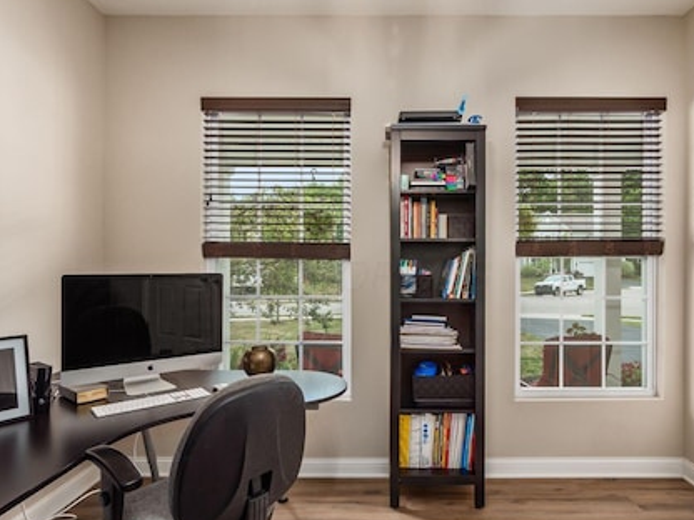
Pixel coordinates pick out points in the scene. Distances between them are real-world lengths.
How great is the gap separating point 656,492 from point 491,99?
2431 millimetres

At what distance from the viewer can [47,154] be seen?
9.21 feet

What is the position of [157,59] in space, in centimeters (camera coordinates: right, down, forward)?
(-111, -118, 328)

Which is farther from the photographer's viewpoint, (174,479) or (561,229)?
(561,229)

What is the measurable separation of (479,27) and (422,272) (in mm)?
1502

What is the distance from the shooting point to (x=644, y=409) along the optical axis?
9.99ft

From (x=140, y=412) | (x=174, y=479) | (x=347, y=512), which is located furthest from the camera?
(x=347, y=512)

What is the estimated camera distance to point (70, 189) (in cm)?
299

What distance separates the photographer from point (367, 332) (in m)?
3.17

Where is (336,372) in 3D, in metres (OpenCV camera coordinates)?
(-0.06, 0.69, 3.25)

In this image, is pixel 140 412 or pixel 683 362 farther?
pixel 683 362

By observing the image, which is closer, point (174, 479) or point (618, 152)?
point (174, 479)

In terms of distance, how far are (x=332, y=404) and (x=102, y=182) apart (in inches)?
74.7

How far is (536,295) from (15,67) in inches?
116

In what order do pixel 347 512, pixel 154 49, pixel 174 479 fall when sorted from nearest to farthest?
pixel 174 479, pixel 347 512, pixel 154 49

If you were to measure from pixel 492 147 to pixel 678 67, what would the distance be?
3.92 ft

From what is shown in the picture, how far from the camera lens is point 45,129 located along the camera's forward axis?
279cm

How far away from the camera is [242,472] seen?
148cm

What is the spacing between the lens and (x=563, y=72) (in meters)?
3.10

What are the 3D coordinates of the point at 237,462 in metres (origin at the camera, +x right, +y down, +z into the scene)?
(-0.30, 0.56, 1.47)

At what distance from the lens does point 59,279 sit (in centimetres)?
289

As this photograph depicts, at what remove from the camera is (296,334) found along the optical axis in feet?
10.8

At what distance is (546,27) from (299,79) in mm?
1488
